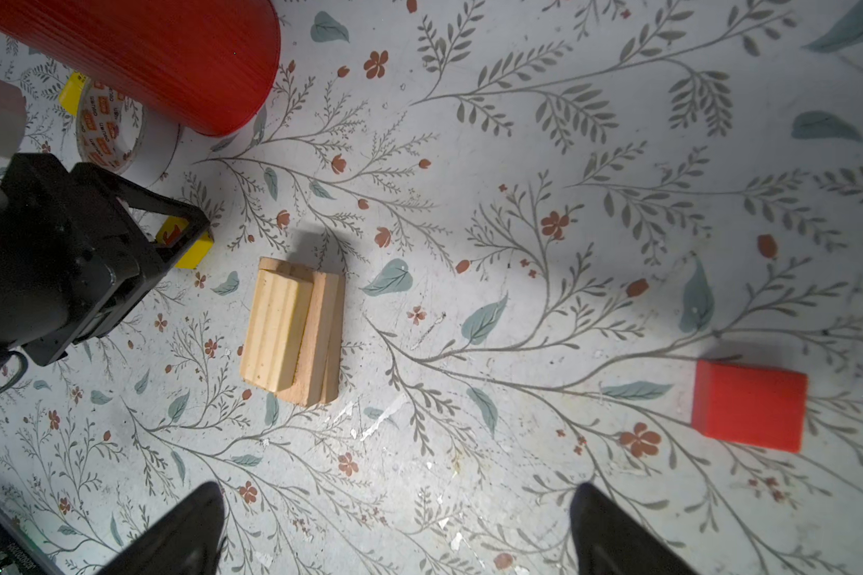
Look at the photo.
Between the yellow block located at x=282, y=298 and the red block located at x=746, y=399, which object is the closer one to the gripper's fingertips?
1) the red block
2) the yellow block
2)
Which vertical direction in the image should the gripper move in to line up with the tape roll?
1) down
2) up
2)
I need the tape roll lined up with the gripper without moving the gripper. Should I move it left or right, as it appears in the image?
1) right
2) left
1)
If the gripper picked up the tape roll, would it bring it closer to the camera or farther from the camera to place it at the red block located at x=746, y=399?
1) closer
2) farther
1)
